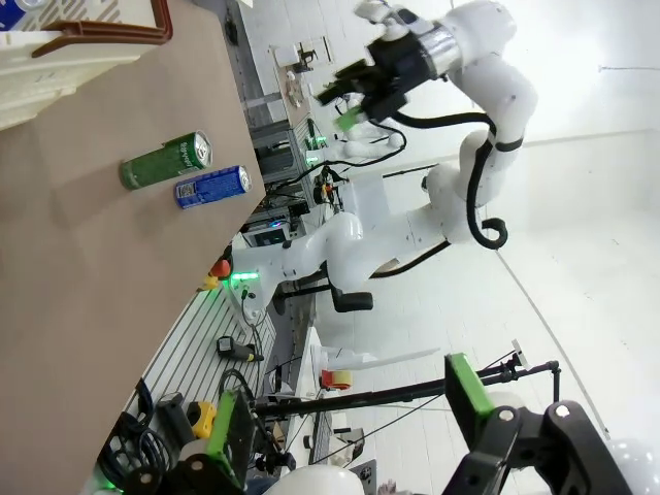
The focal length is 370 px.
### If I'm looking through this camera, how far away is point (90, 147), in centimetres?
43.2 cm

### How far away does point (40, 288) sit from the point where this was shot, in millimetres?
318 mm

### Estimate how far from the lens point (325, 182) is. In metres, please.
2.767 m

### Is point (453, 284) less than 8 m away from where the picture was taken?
yep

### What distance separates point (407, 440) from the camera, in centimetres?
249.2 cm

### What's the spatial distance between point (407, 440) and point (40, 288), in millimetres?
2712 mm

